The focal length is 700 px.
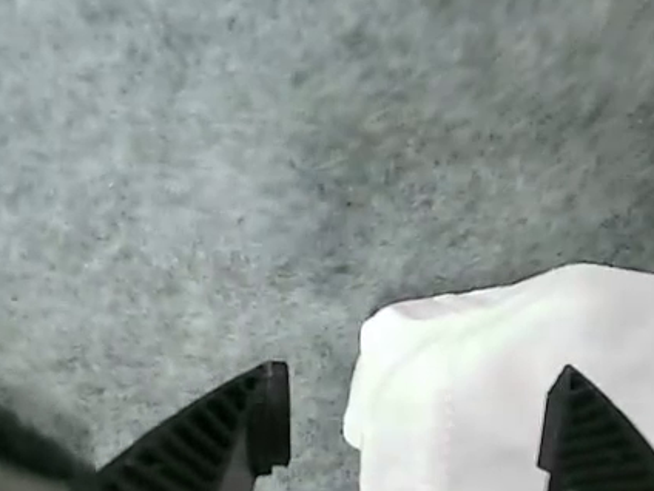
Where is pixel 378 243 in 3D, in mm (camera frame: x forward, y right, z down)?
(133, 10, 0)

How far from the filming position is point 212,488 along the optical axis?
9.4 centimetres

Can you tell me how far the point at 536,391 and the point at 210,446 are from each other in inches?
2.94

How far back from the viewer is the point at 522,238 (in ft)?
0.436

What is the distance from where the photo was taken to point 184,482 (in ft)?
0.312

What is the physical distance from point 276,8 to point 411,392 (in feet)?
0.265

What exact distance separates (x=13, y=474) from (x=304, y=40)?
10.4cm

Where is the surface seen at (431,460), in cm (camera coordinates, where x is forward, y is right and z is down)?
(15.3, 2.3, 4.7)

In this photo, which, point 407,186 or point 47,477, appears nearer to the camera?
point 407,186

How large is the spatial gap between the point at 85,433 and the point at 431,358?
0.251ft

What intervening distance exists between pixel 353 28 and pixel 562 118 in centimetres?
3.9

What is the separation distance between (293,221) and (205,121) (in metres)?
0.024

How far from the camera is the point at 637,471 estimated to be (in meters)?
0.095

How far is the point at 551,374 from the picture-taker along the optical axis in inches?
5.71

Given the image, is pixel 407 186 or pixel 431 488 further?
pixel 431 488

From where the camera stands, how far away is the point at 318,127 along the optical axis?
12.3 centimetres

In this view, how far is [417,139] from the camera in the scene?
12.4cm

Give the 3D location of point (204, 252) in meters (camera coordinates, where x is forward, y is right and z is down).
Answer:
(0.133, -0.023, 0.001)

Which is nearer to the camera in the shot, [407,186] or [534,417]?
[407,186]

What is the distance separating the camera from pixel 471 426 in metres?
0.150

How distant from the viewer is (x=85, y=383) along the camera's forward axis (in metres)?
0.146
